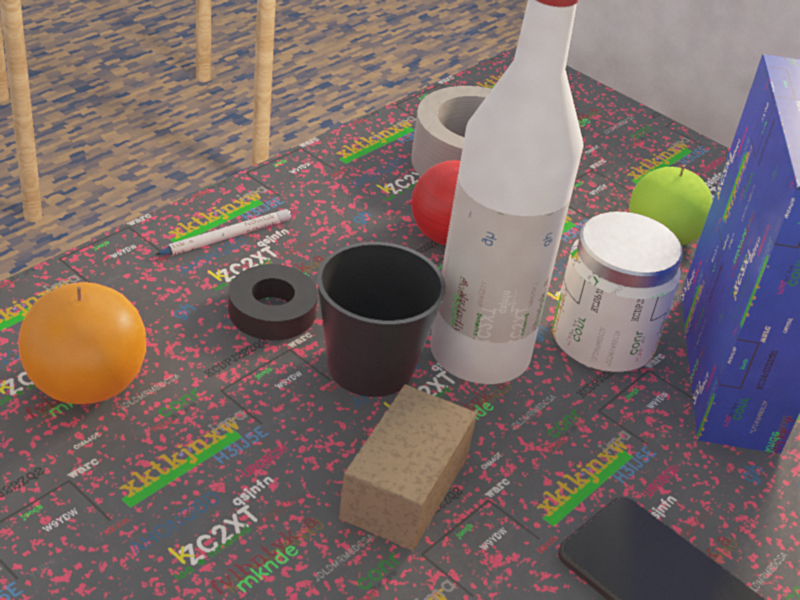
Is it the surface at (704,188) or the box near (751,276) that's farther from the camera? Reply in plain English.

That would be the surface at (704,188).

How far from the camera would you say the jar near (617,291) is? Reply in plain English.

It's 83 cm away.

For the surface at (590,270) and the surface at (470,56), which is farther from the camera? Reply in plain English.

The surface at (470,56) is more distant.

How much distance separates the camera from the cup near (381,296)? Reply in plain English.

Looks like 86 cm.

For the pen near (225,233) and the surface at (375,50), whose distance to the camera is larger? Reply in plain English.

The surface at (375,50) is farther.

Estimate how far the pen near (225,233) lies from the cup near (381,296) in the physical scene. Reply in plain English.

Looks like 16 cm.

